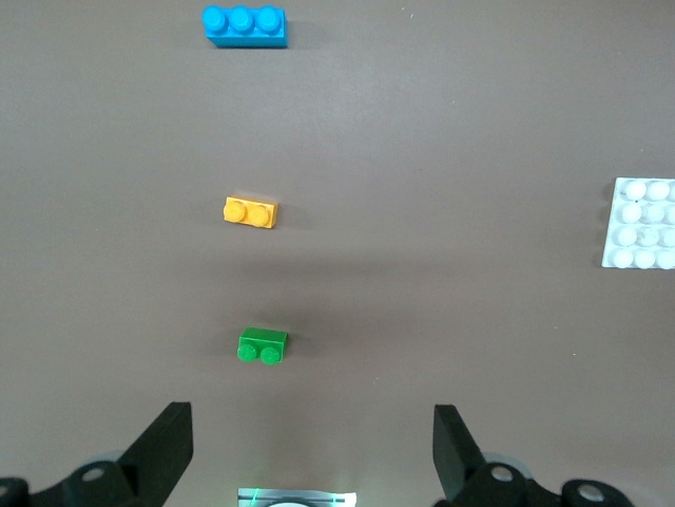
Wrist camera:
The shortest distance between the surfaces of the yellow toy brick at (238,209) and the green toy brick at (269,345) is 157 mm.
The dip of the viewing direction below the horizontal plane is 77°.
